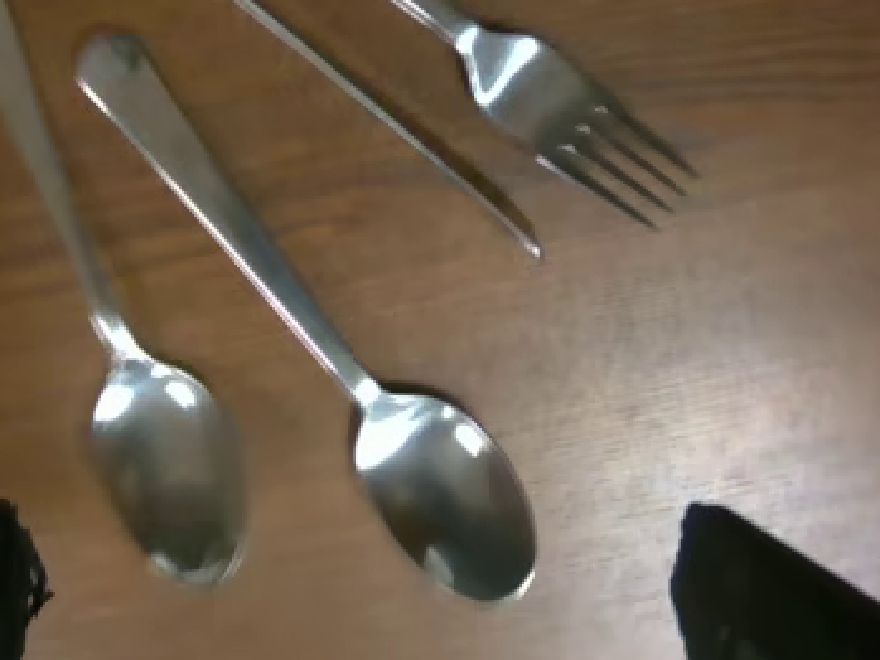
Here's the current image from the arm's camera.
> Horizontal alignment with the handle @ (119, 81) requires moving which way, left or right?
Left, no doubt.
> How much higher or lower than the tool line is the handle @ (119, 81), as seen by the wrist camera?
2 centimetres up in the wrist view.
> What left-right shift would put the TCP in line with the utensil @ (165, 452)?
5 centimetres to the left to line up with the utensil @ (165, 452).
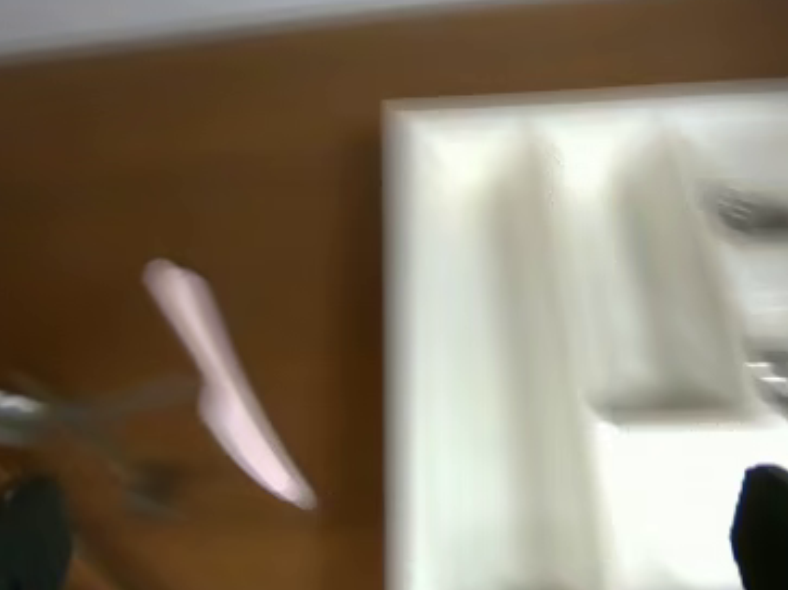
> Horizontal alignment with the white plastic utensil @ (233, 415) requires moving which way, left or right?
Left, no doubt.
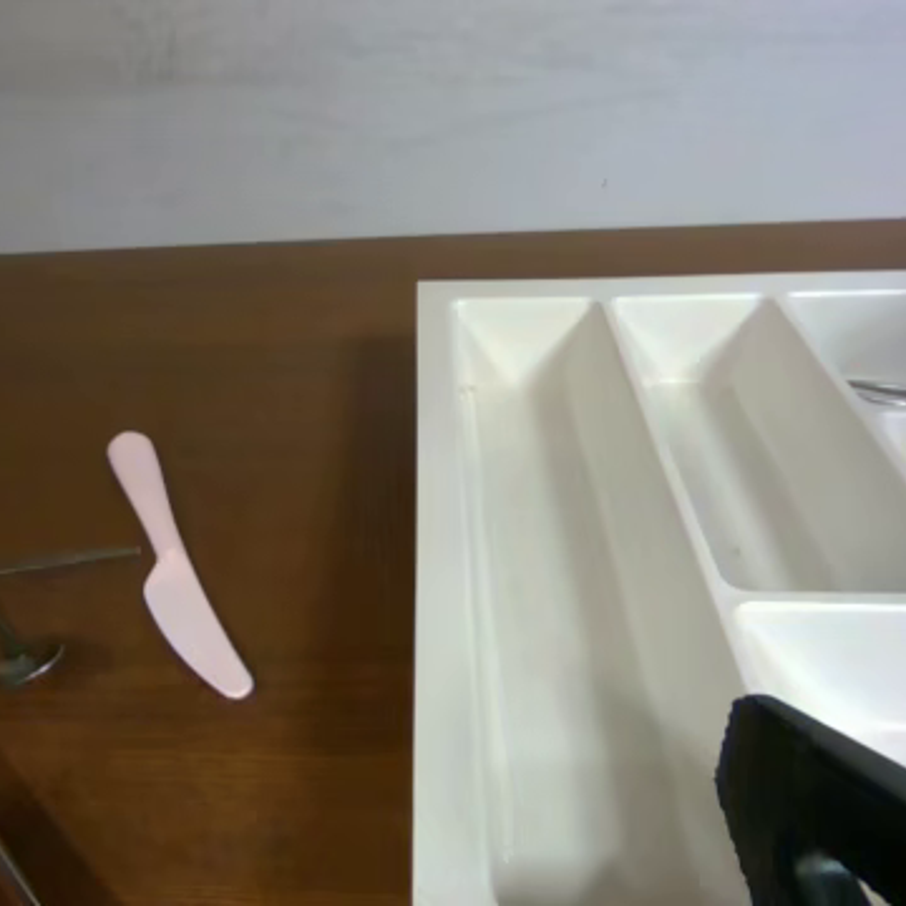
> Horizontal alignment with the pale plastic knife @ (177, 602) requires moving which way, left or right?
Left, no doubt.
